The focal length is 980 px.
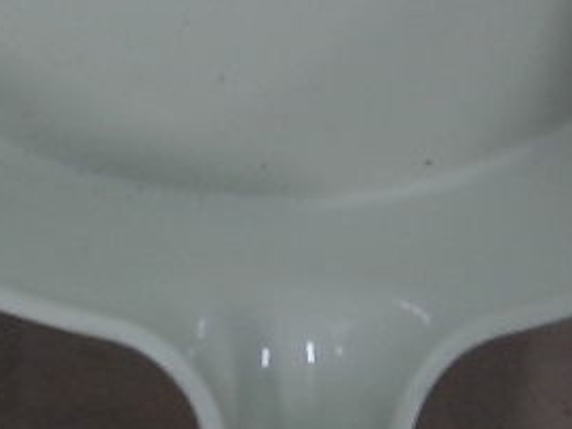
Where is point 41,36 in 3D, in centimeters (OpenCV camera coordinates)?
(-4.7, -3.4, 19.1)

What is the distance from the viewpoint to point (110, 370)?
20.9 centimetres

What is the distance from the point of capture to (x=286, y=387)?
0.148 m

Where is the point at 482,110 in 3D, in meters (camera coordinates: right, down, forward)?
(0.039, -0.020, 0.199)

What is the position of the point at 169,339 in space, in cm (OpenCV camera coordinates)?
(-1.7, 1.8, 14.2)

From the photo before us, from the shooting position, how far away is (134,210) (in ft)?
0.601

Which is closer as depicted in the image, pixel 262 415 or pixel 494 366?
pixel 262 415

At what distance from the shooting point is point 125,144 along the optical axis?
194 millimetres

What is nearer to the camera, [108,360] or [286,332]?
[286,332]

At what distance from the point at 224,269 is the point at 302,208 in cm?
3.4

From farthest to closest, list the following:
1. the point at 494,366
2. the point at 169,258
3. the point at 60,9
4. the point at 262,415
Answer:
the point at 494,366, the point at 60,9, the point at 169,258, the point at 262,415

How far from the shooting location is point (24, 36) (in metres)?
0.191

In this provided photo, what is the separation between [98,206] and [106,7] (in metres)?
0.040

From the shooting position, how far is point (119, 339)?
5.59 inches

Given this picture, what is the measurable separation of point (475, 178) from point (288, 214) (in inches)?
1.46

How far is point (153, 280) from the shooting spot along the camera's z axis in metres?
0.158

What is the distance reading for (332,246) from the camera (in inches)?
6.98

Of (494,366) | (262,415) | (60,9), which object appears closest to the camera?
(262,415)

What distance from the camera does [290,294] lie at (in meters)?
0.157

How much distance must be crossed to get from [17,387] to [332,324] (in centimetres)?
8.7

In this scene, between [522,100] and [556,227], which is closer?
[556,227]

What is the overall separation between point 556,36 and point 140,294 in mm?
101
